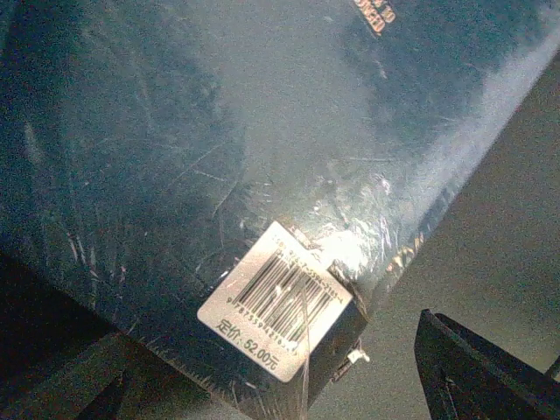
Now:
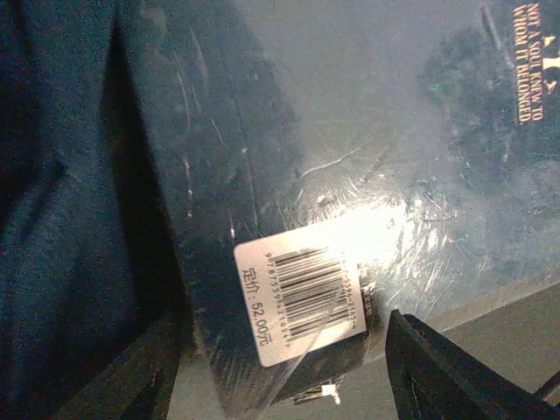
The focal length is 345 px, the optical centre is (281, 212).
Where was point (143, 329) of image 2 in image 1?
on the gripper
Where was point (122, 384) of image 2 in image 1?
on the gripper
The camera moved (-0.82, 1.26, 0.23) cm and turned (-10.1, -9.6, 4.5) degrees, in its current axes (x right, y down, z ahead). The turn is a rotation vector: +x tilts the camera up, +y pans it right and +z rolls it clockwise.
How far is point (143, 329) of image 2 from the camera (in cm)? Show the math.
In image 1: it moves with the camera, so can't triangulate
Depth by eye ≈ 7.8 cm
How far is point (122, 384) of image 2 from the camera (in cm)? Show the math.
In image 1: it moves with the camera, so can't triangulate
Depth by eye ≈ 6.3 cm
